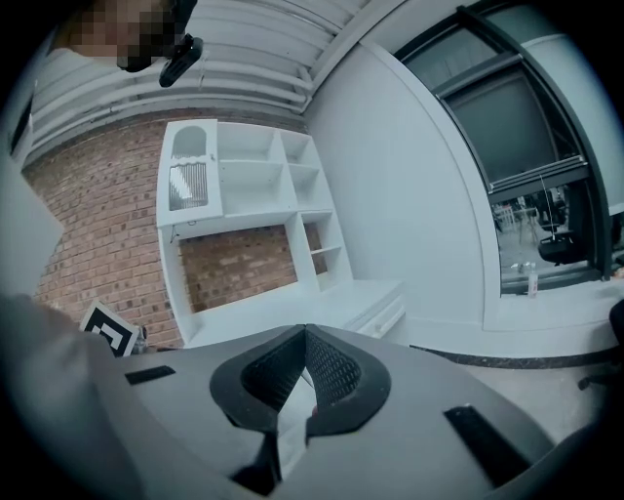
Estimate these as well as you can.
point-to-point distance the spot at <214, 160>–the spot at <289, 176> (metres): 0.418
point-to-point distance the spot at <294, 256>–the spot at <410, 222> (metres): 0.775
point-to-point distance the spot at <395, 131>–the spot at <409, 187> (metres): 0.399
